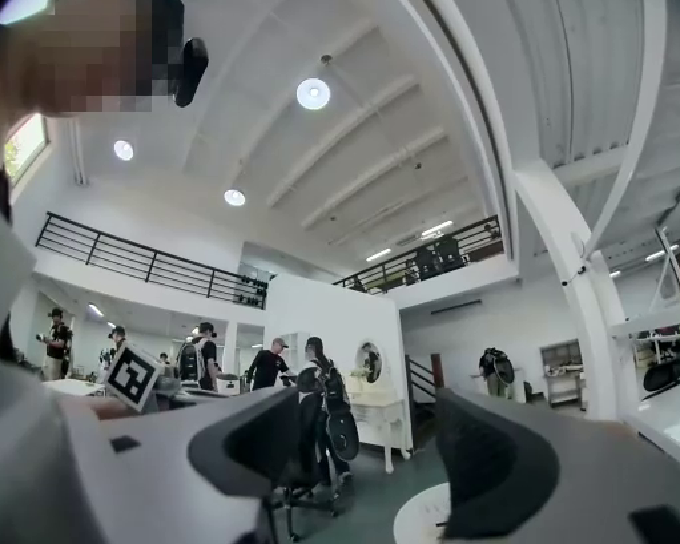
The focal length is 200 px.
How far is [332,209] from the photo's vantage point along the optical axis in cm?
658.3

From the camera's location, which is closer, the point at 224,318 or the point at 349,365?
the point at 349,365

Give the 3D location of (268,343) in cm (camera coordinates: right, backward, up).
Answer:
(-179.4, -462.0, -172.9)

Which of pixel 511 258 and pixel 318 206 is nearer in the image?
pixel 511 258

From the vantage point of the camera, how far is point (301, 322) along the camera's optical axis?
3829 millimetres

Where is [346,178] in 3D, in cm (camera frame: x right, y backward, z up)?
(16.0, -583.9, 284.2)

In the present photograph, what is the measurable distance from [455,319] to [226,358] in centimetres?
571.7

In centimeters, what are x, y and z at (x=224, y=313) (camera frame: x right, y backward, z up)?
(-291.9, -464.7, -98.0)

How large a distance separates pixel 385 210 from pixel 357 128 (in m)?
2.81

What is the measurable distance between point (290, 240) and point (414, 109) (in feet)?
17.80

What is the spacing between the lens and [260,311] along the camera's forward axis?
523.6cm

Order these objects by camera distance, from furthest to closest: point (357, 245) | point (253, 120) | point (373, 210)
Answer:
point (357, 245) > point (373, 210) > point (253, 120)

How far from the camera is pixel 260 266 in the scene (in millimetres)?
6791

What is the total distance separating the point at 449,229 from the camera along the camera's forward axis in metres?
6.47

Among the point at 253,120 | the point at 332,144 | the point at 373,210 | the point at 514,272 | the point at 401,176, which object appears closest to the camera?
the point at 514,272

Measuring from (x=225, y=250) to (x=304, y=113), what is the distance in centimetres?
418.5

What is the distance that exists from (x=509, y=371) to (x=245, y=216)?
25.465 feet

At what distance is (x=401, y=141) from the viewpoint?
184.17 inches

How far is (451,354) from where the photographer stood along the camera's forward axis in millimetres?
4021

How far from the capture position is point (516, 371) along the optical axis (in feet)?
8.86

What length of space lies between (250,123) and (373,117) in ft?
9.51

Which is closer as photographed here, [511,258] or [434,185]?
[511,258]

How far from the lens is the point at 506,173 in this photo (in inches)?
50.20
